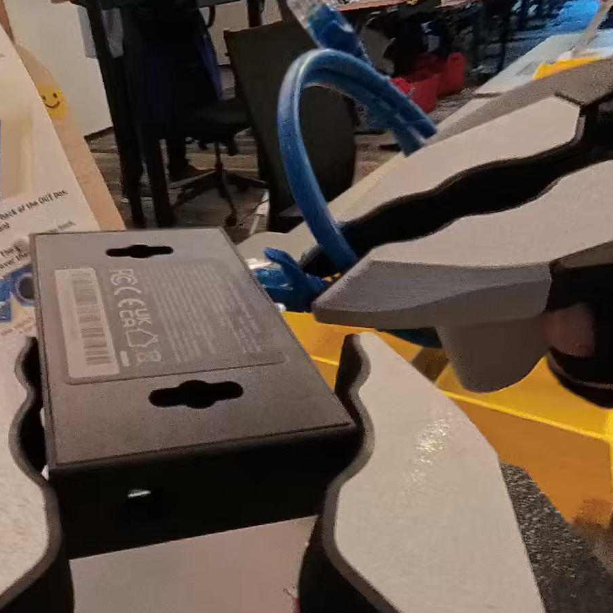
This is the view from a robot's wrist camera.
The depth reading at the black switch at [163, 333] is 10.7cm.
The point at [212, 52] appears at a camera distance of 332.0cm.
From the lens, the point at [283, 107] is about 16.0cm away.
